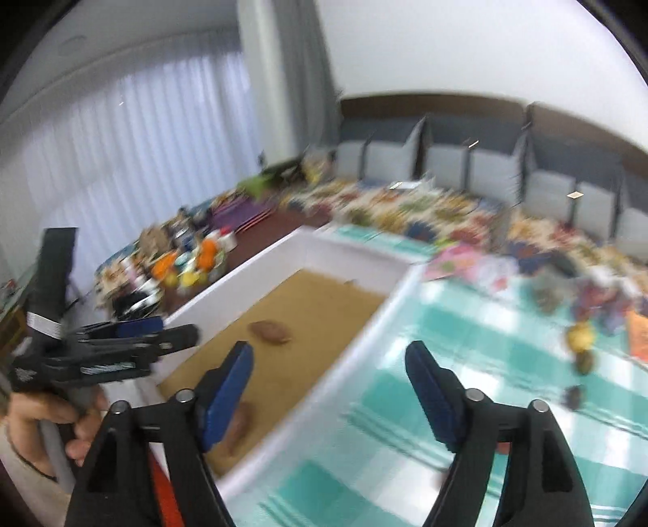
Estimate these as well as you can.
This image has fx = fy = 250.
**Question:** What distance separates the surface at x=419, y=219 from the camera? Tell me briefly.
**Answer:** 3.0 ft or so.

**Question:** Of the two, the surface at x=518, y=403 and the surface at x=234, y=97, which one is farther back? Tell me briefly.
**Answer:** I'd go with the surface at x=234, y=97.

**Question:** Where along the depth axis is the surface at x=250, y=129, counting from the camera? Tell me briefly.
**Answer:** Close to 8.8 ft.

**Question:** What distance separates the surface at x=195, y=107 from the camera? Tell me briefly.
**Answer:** Approximately 6.8 ft.

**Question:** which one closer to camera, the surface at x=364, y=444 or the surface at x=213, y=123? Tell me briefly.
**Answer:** The surface at x=364, y=444.

